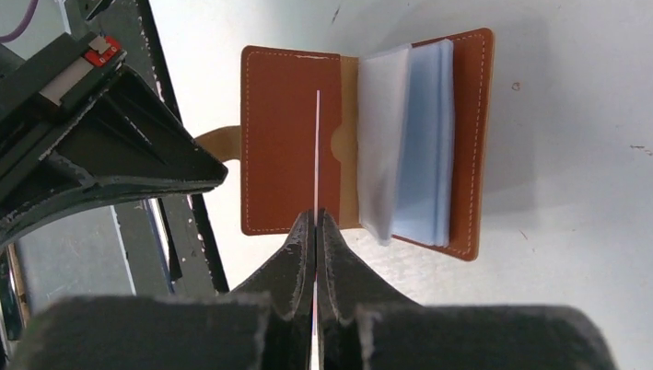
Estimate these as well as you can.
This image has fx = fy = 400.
(1) What's the camera depth reading for the credit card @ <317, 138>, in mm? No need to be exact.
Solution: The depth is 222 millimetres.
(2) From where this photo was taken, how far away is the card holder @ <282, 153>, in mm? No need to be exact.
Solution: 219 millimetres.
(3) how far away is the spot at pixel <104, 237> from the camera in this shot
In mm, please. No need to be exact.
Solution: Close to 422 millimetres.
(4) Judge whether the spot at pixel <571, 180> lies more than 100 millimetres away from the camera. Write 1 for yes and 0 for no.
Solution: 1
